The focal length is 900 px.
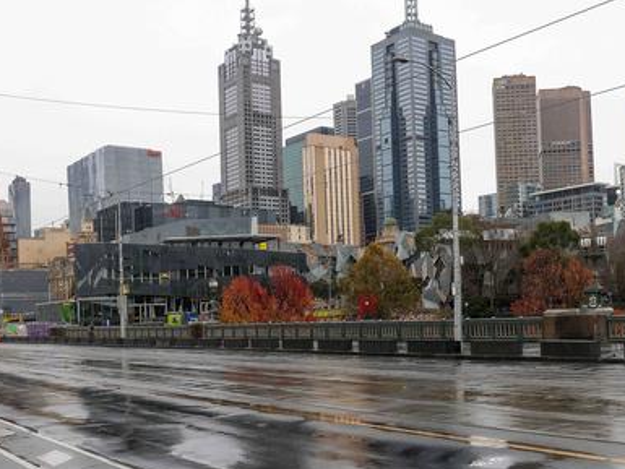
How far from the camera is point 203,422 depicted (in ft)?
47.4

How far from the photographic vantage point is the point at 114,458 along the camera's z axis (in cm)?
1127

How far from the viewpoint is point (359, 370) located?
87.0ft

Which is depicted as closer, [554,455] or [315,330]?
[554,455]

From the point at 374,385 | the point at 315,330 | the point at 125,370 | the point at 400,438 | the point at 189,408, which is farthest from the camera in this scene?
the point at 315,330

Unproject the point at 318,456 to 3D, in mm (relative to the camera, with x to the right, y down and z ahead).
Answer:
(79, 2603, 10513)

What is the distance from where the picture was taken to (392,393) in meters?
18.1

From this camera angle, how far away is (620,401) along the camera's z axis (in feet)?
48.4

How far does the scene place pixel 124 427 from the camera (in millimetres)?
14418

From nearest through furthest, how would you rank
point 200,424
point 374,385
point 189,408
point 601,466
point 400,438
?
point 601,466
point 400,438
point 200,424
point 189,408
point 374,385

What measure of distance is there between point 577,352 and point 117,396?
1496 centimetres

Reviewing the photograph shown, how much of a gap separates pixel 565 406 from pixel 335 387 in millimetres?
6991

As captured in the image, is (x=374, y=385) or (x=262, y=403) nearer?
(x=262, y=403)

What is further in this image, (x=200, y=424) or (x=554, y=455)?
(x=200, y=424)

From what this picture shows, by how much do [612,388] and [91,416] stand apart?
9945 millimetres

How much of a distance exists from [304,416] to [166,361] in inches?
942

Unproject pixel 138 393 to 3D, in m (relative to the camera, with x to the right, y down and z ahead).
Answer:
(-4.00, 3.67, 20.95)

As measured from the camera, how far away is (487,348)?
31976 millimetres

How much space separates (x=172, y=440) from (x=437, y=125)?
68855mm

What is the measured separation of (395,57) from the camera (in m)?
34.5

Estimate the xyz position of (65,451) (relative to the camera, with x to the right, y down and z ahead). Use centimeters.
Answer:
(-328, 290, 1216)

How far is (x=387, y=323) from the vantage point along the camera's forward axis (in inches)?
1495

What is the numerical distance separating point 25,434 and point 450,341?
21.6 m
